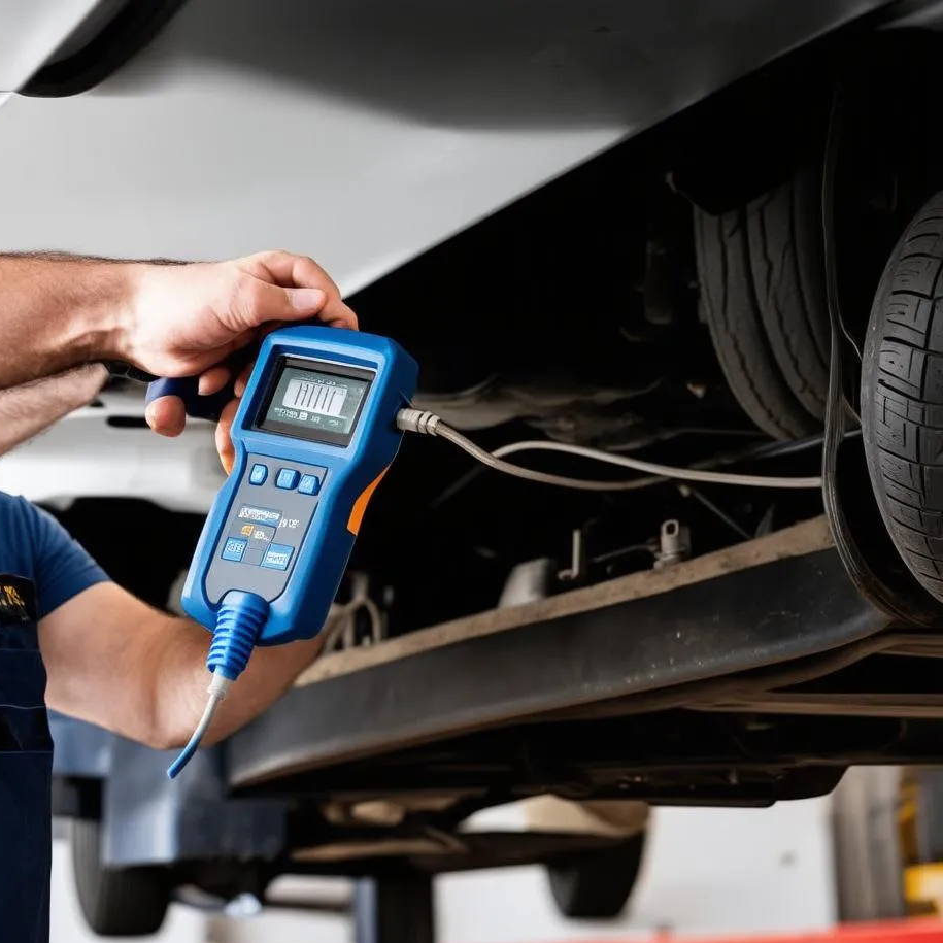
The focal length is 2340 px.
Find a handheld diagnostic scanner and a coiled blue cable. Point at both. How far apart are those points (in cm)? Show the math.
Handheld diagnostic scanner: at (294, 493), depth: about 128.0 cm
Coiled blue cable: at (226, 658), depth: about 123.3 cm
Gap across the image: about 9.4 cm
Depth gap = 128.0 - 123.3 = 4.7 cm
Straight-line distance = sqrt(gap across the image^2 + depth gap^2) = sqrt(9.4^2 + 4.7^2) = 10.5 cm
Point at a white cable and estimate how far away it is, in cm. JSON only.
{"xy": [603, 456], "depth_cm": 158.5}
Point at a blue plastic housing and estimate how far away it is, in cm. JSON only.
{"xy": [337, 478], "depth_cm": 127.4}
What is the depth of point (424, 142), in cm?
141.7
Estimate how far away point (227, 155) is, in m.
1.43
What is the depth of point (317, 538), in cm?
125.5
